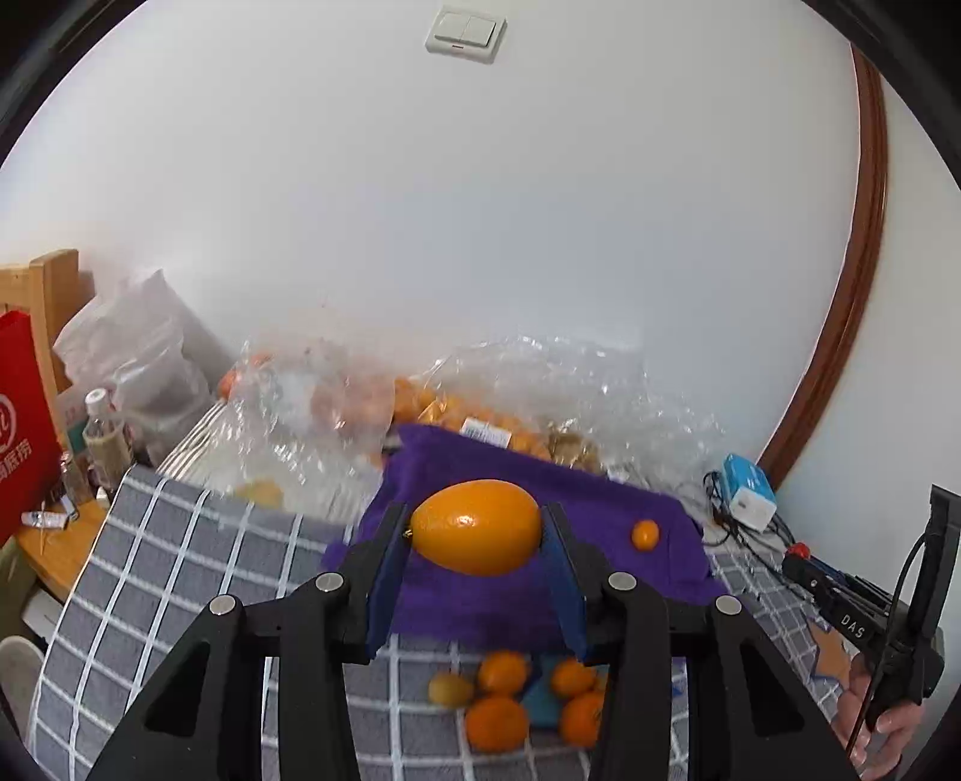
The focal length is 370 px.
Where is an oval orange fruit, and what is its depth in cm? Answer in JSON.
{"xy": [478, 527], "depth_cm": 10.3}
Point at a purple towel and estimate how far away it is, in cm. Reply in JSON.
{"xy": [502, 619], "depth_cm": 22.0}
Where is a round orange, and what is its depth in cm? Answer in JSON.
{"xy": [495, 722], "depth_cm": 16.2}
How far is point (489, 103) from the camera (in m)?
0.333
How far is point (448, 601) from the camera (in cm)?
22.0
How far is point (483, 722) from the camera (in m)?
0.162
